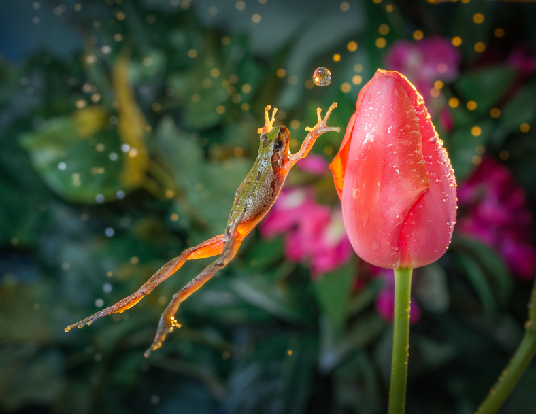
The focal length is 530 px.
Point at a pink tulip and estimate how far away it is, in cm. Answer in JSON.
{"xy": [395, 178], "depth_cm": 15.6}
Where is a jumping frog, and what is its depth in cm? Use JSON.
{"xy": [237, 222], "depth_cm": 16.0}
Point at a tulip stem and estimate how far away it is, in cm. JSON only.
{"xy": [400, 340], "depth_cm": 16.1}
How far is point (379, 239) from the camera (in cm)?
15.9
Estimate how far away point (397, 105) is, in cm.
14.8
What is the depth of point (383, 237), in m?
0.159
